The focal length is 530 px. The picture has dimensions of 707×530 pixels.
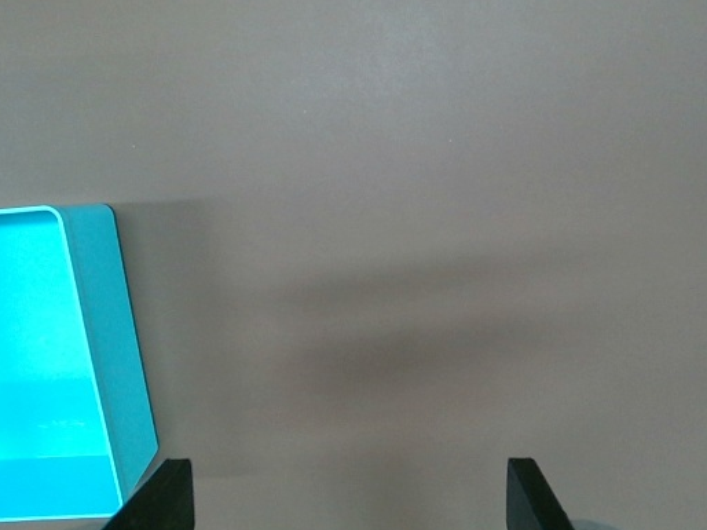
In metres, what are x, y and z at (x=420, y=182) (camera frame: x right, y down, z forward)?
(0.069, -0.085, 0.548)

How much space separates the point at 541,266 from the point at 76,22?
0.531 metres

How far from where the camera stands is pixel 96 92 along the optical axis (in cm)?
55.7

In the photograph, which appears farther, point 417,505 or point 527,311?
point 417,505

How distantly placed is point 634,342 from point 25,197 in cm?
68.0

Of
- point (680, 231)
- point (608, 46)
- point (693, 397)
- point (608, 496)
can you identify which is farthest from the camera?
point (608, 496)

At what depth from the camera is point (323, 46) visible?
1.721 feet

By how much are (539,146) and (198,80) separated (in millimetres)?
349

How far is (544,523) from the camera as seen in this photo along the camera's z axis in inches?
4.44

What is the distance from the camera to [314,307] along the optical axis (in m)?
0.591

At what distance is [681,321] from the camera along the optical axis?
55.7 centimetres

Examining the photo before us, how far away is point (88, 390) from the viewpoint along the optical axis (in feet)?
2.089

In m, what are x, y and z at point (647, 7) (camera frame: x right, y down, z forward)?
(0.279, -0.245, 0.488)

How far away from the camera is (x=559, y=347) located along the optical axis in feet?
1.891

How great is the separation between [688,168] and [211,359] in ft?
1.808

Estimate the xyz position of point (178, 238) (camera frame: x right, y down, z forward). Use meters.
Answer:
(-0.188, -0.028, 0.586)

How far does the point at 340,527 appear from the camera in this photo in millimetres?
658

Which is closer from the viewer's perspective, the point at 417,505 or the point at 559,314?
the point at 559,314

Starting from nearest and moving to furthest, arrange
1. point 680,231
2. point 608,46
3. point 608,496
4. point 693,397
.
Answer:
1. point 608,46
2. point 680,231
3. point 693,397
4. point 608,496

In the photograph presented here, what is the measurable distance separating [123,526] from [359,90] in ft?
1.564

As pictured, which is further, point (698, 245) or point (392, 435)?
point (392, 435)

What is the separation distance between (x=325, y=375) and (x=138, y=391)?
0.208 metres

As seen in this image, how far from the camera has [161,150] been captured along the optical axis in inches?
22.22
